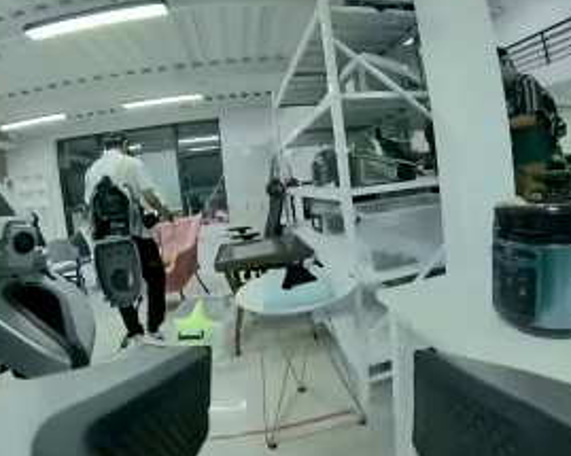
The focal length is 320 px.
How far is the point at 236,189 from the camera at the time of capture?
17.941 feet

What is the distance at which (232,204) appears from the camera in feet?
18.05

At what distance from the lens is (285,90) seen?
2434 millimetres

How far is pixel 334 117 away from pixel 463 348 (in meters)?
1.05

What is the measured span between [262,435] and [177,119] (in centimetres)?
512.7

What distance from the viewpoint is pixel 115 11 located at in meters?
2.04

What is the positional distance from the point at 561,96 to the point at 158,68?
840.5 centimetres

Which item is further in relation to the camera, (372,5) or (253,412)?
(253,412)

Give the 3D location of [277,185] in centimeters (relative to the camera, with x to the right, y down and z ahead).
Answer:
(-8.4, -40.7, 306.1)

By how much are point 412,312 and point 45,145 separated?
267.40 inches

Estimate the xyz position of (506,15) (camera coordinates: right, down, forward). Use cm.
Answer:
(521.4, -503.1, 564.7)

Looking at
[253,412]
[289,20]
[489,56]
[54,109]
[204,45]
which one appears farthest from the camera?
[54,109]

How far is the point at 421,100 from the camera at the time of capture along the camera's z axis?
138.8cm

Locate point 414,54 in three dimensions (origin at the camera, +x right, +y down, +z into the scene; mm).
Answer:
(801, -1087, 1734)

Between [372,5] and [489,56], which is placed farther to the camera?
[372,5]

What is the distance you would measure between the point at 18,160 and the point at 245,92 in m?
4.58

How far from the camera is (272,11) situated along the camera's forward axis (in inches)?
118.62

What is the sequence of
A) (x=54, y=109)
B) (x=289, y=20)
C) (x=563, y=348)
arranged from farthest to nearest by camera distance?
1. (x=54, y=109)
2. (x=289, y=20)
3. (x=563, y=348)

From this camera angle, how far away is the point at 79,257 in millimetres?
3815

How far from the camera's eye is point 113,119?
522.4cm

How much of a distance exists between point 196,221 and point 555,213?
3341 millimetres

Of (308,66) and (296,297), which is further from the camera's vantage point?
(308,66)

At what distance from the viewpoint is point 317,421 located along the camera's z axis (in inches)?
55.59
